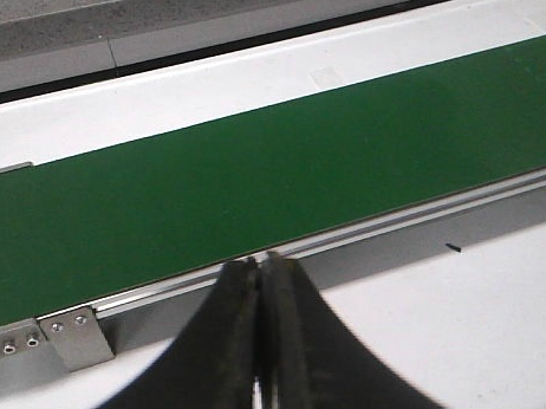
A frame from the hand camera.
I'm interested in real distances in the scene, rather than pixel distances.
Distance of point 60,225 relative to point 401,59?

0.421 m.

Depth estimate for point 241,73, please.

0.661 m.

What is the Euclidean distance between point 241,73 and point 416,297?

0.338 m.

